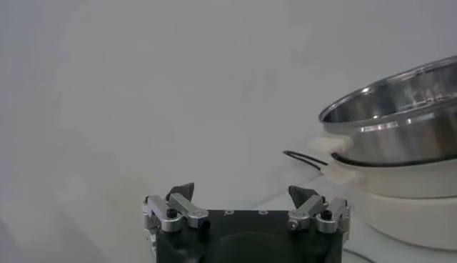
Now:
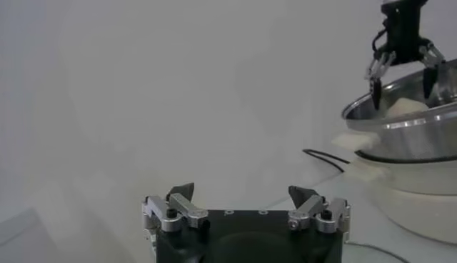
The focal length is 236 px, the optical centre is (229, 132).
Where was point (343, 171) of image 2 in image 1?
[321, 174]
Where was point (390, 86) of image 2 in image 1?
[365, 90]
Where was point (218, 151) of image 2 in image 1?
[196, 152]
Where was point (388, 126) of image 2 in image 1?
[362, 129]
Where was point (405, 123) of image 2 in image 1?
[379, 127]
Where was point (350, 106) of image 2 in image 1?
[328, 109]
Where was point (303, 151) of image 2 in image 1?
[284, 152]
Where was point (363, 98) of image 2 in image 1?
[341, 101]
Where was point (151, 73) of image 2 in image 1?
[127, 70]
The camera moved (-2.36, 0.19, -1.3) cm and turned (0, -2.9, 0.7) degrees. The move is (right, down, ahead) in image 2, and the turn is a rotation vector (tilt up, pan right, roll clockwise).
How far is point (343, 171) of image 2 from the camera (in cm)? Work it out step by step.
In image 1: (321, 174)
Lens distortion: small
Corrected for the turn = (321, 174) rotated by (0, 2.9, -0.7) degrees = (336, 174)
Disparity in x = 336 - 343 = -7 px, too small to triangulate
Depth: about 71.7 cm
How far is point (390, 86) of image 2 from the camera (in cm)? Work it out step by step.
In image 1: (365, 90)
Lens distortion: small
Corrected for the turn = (365, 90) rotated by (0, 2.9, -0.7) degrees = (381, 87)
Disparity in x = 381 - 390 = -9 px, too small to triangulate
Depth: about 52.8 cm
